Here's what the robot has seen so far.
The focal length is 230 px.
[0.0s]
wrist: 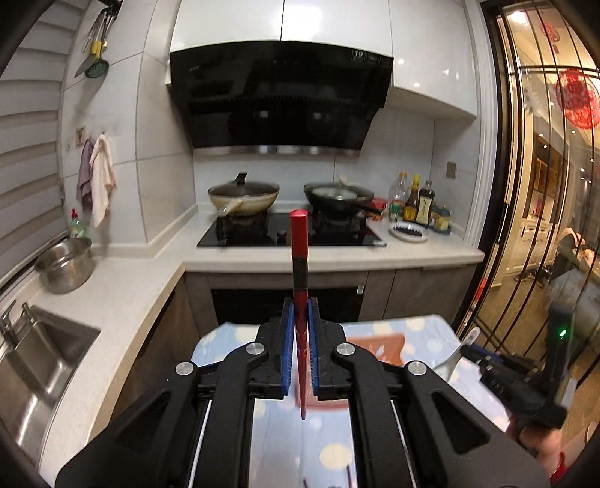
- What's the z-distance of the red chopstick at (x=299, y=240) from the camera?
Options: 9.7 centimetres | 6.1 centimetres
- 9.7 centimetres
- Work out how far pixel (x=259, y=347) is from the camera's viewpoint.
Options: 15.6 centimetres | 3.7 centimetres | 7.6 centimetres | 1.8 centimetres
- 7.6 centimetres
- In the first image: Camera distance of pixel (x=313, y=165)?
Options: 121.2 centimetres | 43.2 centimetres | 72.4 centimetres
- 121.2 centimetres
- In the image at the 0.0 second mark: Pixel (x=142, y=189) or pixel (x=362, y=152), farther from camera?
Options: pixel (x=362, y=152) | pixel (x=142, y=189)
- pixel (x=362, y=152)
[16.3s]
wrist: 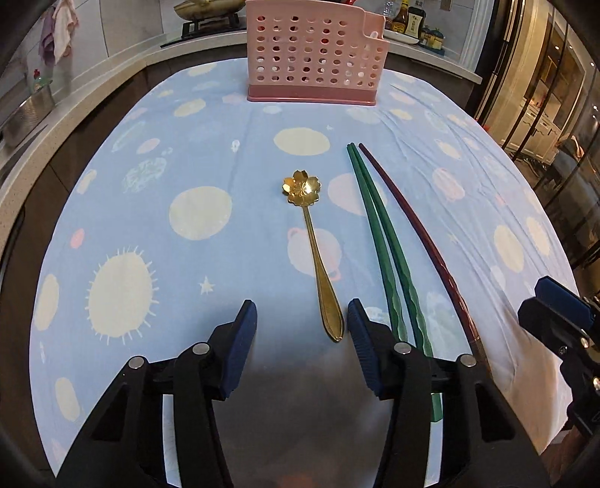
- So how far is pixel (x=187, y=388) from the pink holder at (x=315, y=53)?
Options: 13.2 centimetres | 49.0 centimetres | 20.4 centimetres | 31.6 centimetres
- 31.6 centimetres
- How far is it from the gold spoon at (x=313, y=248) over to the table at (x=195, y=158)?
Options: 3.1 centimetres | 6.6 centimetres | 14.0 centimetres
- 14.0 centimetres
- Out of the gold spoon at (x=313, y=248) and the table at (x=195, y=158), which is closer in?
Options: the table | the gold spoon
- the gold spoon
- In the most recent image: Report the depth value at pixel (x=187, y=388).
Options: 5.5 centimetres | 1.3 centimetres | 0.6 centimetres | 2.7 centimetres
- 5.5 centimetres
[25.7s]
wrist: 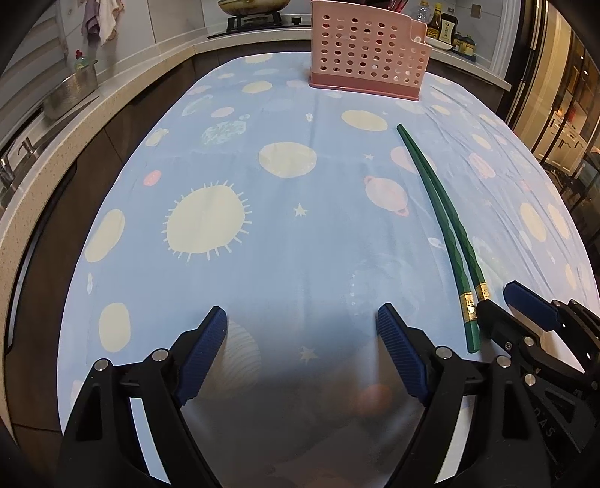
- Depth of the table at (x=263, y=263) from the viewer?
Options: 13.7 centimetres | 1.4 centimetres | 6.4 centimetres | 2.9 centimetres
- 13.7 centimetres
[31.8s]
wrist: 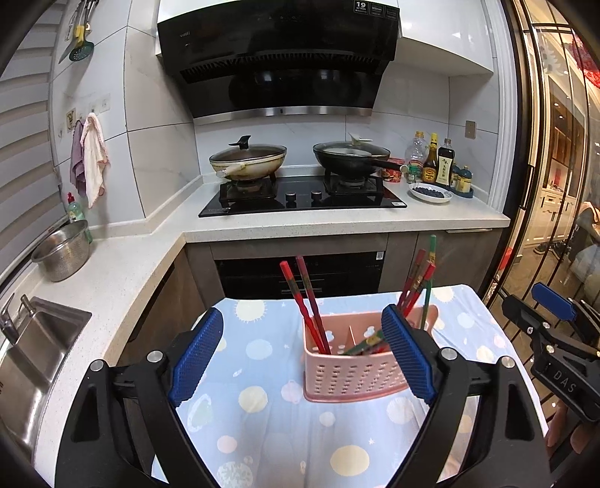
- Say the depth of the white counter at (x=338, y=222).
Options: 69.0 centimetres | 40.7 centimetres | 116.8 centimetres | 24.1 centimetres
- 69.0 centimetres
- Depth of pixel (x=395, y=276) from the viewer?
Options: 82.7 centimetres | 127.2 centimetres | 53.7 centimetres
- 82.7 centimetres
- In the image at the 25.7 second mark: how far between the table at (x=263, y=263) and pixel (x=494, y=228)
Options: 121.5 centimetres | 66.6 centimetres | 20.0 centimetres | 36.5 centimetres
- 20.0 centimetres
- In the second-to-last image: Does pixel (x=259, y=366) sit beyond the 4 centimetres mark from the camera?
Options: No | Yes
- Yes
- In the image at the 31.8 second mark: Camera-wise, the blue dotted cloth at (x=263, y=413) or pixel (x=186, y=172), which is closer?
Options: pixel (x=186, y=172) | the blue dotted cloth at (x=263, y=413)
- the blue dotted cloth at (x=263, y=413)
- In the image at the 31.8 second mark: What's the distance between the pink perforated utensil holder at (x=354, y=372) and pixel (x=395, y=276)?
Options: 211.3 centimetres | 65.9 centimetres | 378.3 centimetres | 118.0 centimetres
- 65.9 centimetres
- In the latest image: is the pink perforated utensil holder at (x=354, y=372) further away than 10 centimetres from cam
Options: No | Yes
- Yes
